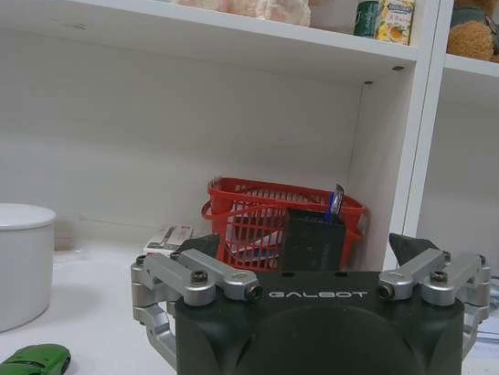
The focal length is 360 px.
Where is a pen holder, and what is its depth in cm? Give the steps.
Position in the image: (313, 241)
Edge pixels: (283, 239), (342, 247)
Apparent span = sqrt((342 - 283)^2 + (247 - 239)^2) = 60 px
Actual span: about 7.3 cm
Distance = focal length * actual span / apparent span = 360 * 7.3 / 60 = 43.8 cm
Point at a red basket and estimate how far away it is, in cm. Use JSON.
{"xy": [244, 209], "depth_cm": 50.7}
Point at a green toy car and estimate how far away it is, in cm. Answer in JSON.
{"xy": [41, 358], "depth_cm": 25.8}
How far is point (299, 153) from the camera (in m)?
0.70
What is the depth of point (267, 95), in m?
0.68
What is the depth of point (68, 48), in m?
0.64
